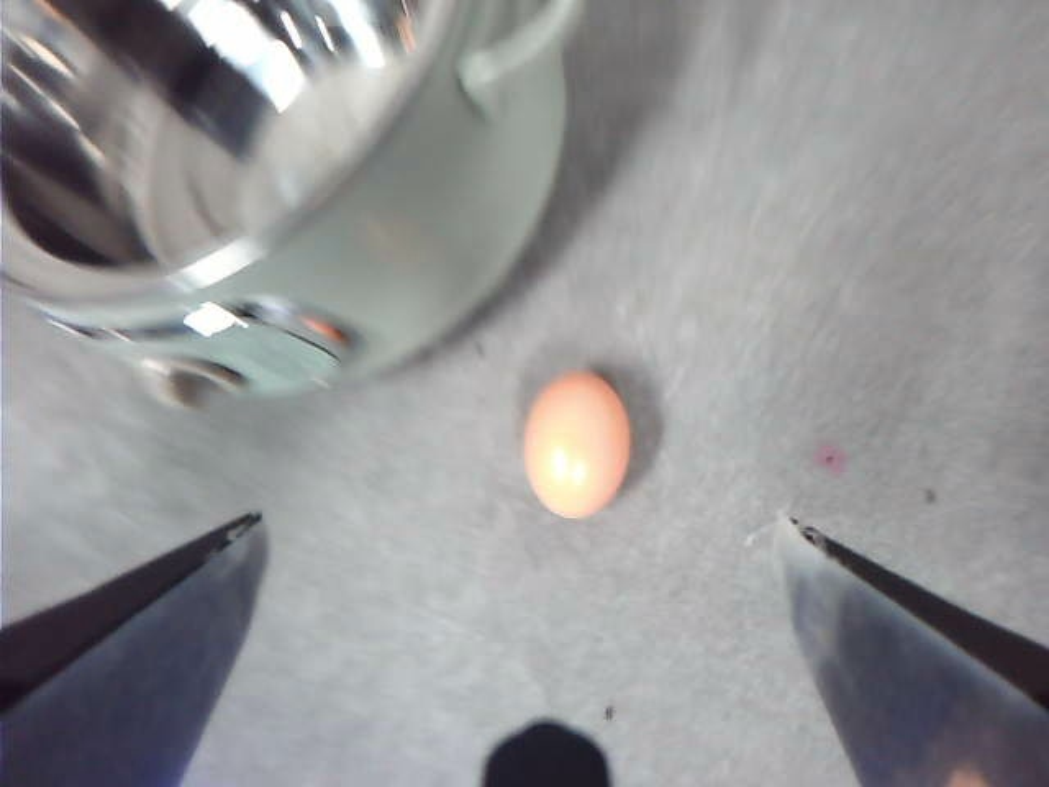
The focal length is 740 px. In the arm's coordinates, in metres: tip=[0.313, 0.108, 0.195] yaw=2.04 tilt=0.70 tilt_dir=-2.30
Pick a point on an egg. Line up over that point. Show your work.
Egg: at (577, 430)
Where the gripper would land: (661, 572)
Error right in the picture ≈ -0.026 m
Error up in the picture ≈ 0.052 m
Picture right, in the arm's axes = (cos(yaw), sin(yaw)) = (cos(2.04), sin(2.04)) = (-0.452, 0.892)
Picture up, in the arm's axes = (-sin(yaw), cos(yaw)) = (-0.892, -0.452)
Move = error right * picture right + error up * picture up = -0.026 * (-0.452, 0.892) + 0.052 * (-0.892, -0.452) = (-0.035, -0.047) m
Goal = tip + move = (0.313, 0.108) + (-0.035, -0.047) = (0.278, 0.061) m
Length of the move = sqrt((-0.035)^2 + (-0.047)^2) = 0.059 m
Lined up before moving (within 0.02 m)? 0.059 >= 0.02, so no
